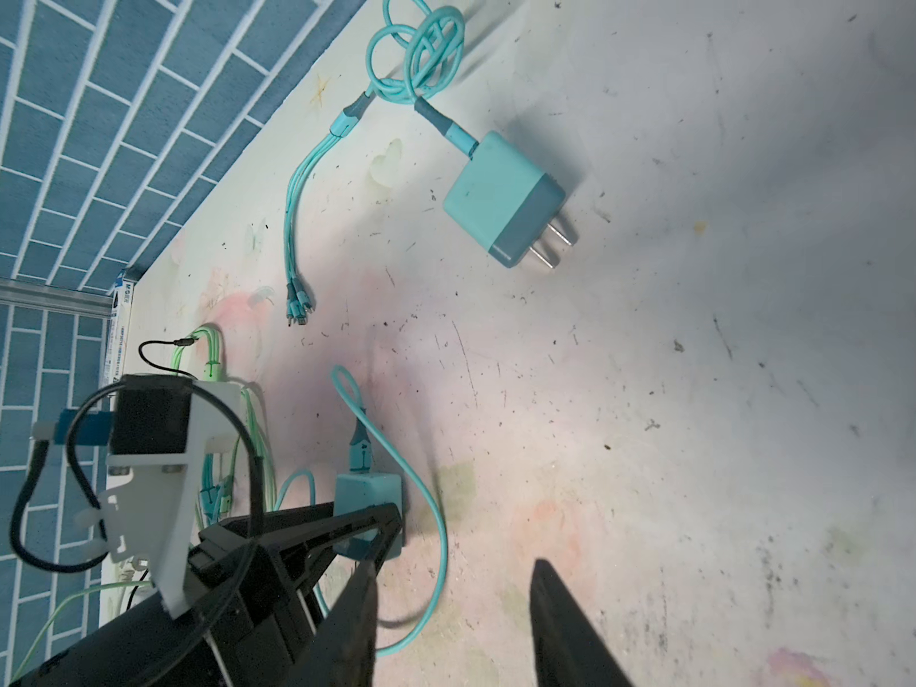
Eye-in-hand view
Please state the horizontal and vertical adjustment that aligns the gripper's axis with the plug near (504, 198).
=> Shift 2.9 cm to the right and 6.9 cm up.
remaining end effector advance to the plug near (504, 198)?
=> About 12.8 cm.
